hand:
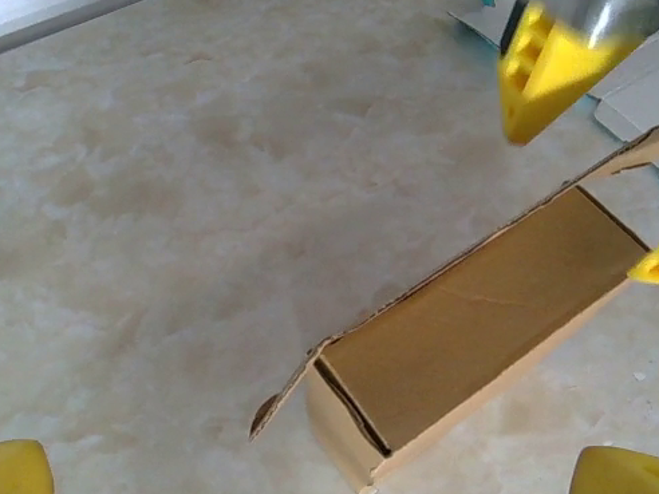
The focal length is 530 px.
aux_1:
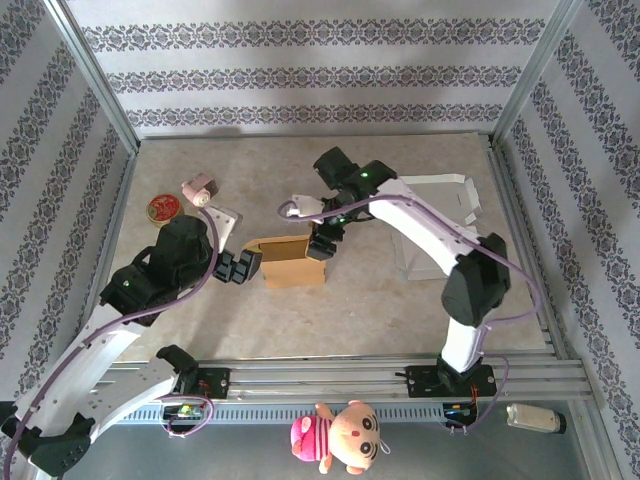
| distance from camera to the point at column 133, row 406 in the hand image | 13.6 in. |
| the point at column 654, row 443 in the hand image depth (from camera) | 13.2 in. |
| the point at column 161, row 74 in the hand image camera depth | 19.9 in. |
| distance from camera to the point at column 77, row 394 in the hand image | 13.7 in. |
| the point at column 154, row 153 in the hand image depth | 17.9 in. |
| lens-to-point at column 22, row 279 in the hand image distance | 15.4 in. |
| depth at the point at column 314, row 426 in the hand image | 12.8 in. |
